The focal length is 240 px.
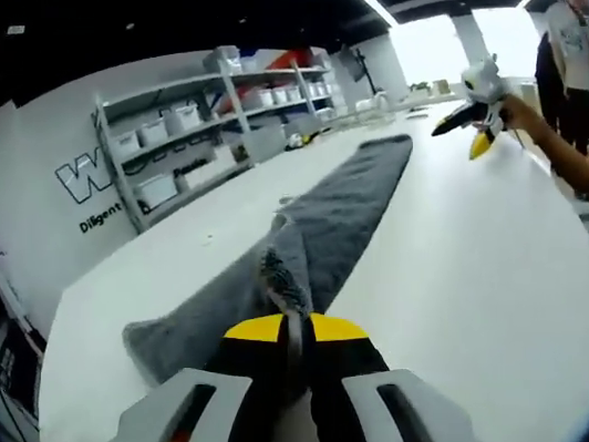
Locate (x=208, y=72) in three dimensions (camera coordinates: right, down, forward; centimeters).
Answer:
(-115.7, -198.1, 254.8)

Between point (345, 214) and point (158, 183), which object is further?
point (158, 183)

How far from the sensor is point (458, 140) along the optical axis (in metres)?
0.464

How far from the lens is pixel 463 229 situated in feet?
0.642

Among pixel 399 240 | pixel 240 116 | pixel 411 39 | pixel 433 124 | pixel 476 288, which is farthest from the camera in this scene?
pixel 411 39

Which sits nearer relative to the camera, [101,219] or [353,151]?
[353,151]

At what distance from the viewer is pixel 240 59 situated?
8.492 feet

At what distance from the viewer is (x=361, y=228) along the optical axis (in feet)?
0.892

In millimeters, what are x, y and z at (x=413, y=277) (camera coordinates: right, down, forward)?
(100, 48, 177)

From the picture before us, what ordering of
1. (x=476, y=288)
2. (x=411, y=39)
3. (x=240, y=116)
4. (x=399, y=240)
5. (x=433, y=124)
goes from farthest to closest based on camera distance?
(x=411, y=39) → (x=240, y=116) → (x=433, y=124) → (x=399, y=240) → (x=476, y=288)

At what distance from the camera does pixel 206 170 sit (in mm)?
2414

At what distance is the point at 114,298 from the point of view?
35.2 centimetres

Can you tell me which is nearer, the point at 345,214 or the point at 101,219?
the point at 345,214

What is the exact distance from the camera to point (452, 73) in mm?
3906

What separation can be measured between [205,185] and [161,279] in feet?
7.058

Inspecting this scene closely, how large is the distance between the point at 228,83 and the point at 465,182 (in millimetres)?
2757

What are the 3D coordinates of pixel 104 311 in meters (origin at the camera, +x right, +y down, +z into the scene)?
(-0.358, 0.176, 0.311)

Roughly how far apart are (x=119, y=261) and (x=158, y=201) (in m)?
1.675

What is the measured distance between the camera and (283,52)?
161.18 inches

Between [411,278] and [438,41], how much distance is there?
659.0 centimetres

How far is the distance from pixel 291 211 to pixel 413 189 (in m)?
0.198

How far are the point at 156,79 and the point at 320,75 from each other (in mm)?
3707

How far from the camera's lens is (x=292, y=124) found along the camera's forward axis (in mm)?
3218
